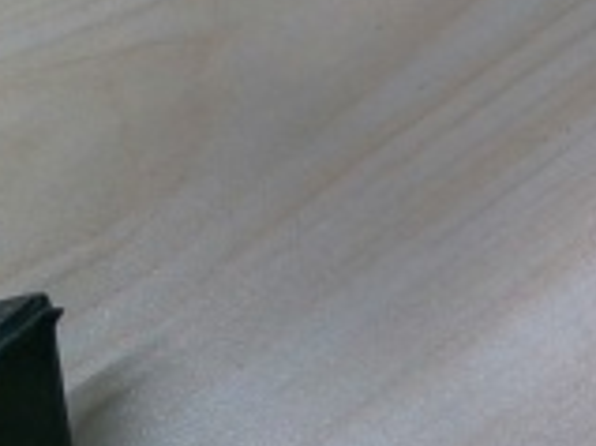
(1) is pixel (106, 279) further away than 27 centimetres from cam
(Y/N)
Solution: N
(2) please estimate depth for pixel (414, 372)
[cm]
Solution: 10.2 centimetres
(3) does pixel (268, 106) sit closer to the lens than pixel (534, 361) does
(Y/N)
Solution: N
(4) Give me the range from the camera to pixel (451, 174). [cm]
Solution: 11.6 centimetres
